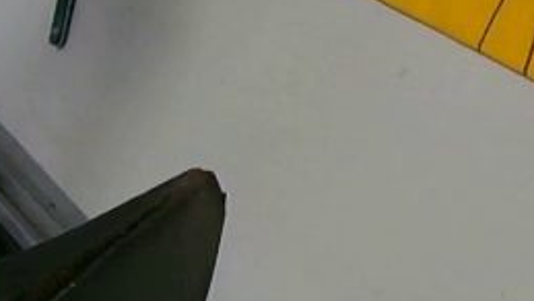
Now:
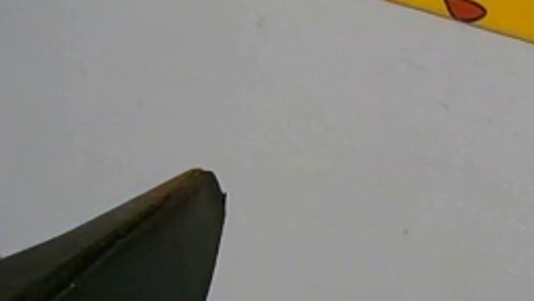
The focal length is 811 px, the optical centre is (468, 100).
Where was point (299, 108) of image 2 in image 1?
[424, 158]
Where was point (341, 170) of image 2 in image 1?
[452, 223]
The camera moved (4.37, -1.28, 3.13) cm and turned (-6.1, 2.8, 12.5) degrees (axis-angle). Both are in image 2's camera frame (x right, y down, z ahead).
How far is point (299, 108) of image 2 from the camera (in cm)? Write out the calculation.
In image 1: (424, 158)
Lens distortion: small
Corrected for the turn = (424, 158) rotated by (6.1, -2.8, -12.5) degrees = (389, 85)
Shift in x = 389 - 299 = 90 px
Pixels from centre = 389 - 468 = -79 px
Depth = (focal length × move right - pixels from centre × move ahead) / shift = (811 × 4.37 - (-79) × 3.13) / 90 = (3544.07 - (-247.27)) / 90 = 3791.34 / 90 = 42.1 cm
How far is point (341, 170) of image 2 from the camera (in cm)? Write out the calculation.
In image 1: (452, 223)
Lens distortion: small
Corrected for the turn = (452, 223) rotated by (6.1, -2.8, -12.5) degrees = (430, 141)
Shift in x = 430 - 341 = 89 px
Pixels from centre = 430 - 468 = -38 px
Depth = (focal length × move right - pixels from centre × move ahead) / shift = (811 × 4.37 - (-38) × 3.13) / 89 = (3544.07 - (-118.94)) / 89 = 3663.01 / 89 = 41.2 cm
